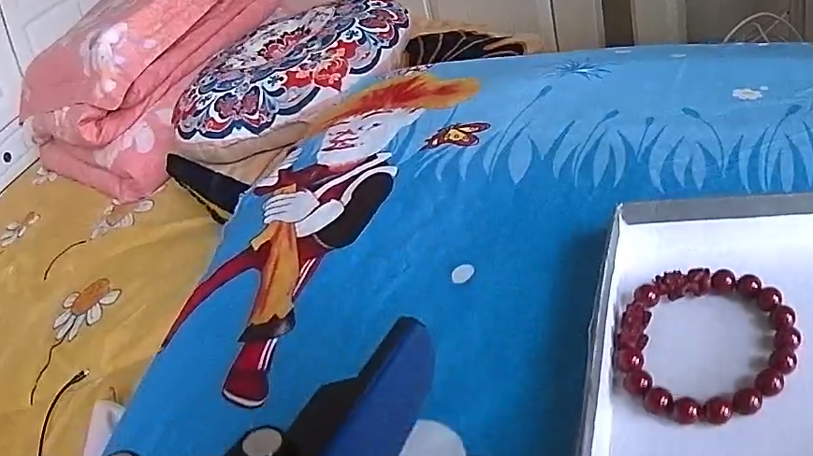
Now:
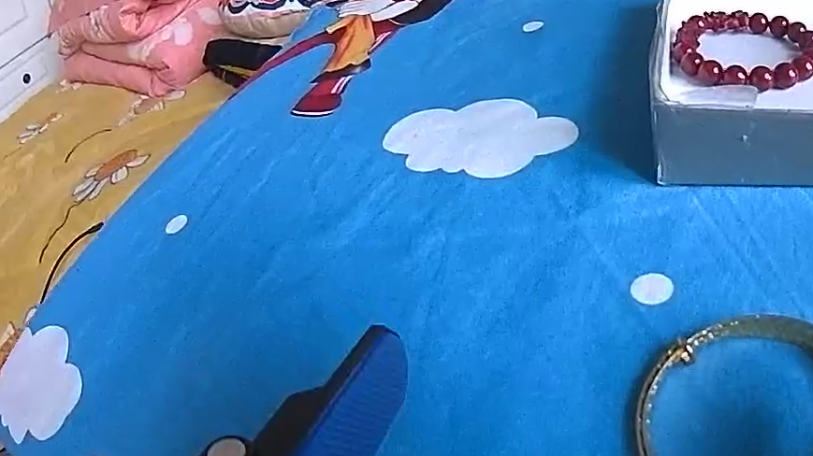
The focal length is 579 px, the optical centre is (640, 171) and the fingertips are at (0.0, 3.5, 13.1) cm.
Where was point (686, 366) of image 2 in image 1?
out of view
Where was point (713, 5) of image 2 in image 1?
[667, 260]
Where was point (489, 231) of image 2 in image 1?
out of view
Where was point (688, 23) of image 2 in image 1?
[635, 302]
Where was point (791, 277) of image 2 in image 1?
out of view
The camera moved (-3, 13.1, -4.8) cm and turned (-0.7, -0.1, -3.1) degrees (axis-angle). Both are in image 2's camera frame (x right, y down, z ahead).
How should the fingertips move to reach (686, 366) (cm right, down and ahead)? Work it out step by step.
Match in image 1: out of view, so can't triangulate
Depth by eye ≈ 14.6 cm
Right of the camera ≈ 1.2 cm
Down from the camera ≈ 5.1 cm
Offset = (right, down, depth) - fingertips = (1.2, 5.1, 14.6) - (0.0, 3.5, 13.1) = (1.2, 1.6, 1.5) cm
Between the fingers? no
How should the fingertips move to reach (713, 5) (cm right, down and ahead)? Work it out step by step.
Match in image 1: (667, 260)
Lens distortion: small
Without the rotation = (667, 260) rotated by (0.7, 0.1, 3.1) degrees = (663, 254)
Disparity in y = 254 - 5 = 249 px
Pixels from centre = 254 - 171 = 83 px
Depth = (focal length · move down - pixels from centre · move ahead) / disparity = (579 · 13.1 - 83 · (-4.8)) / 249 = (7584.9 - (-398.4)) / 249 = 7983.3 / 249 = 32.1 cm
Right of the camera ≈ 4.2 cm
Down from the camera ≈ -9.5 cm
Offset = (right, down, depth) - fingertips = (4.2, -9.5, 32.1) - (0.0, 3.5, 13.1) = (4.2, -13.0, 19.0) cm
Between the fingers? no
